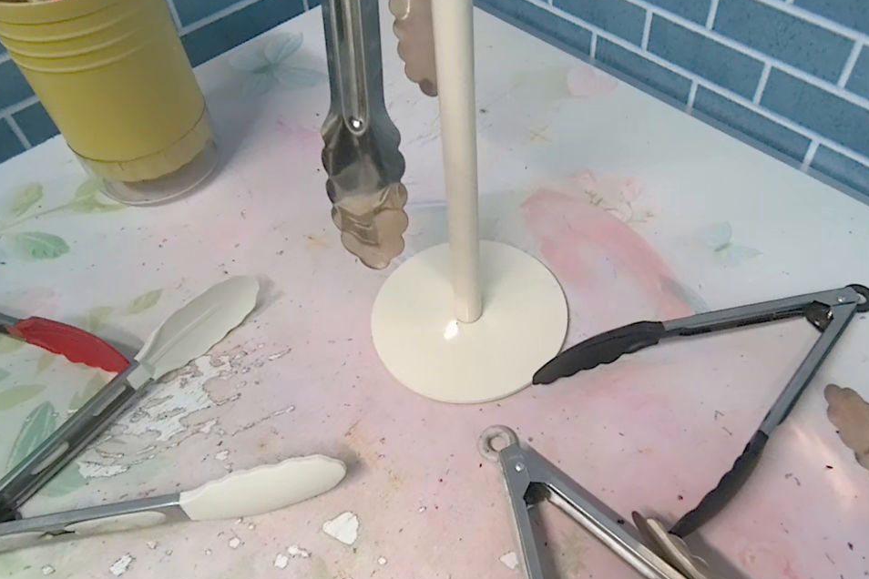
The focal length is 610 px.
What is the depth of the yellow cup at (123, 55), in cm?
42.0
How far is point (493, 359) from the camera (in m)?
0.426
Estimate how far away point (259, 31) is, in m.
0.721
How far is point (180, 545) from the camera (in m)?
0.362
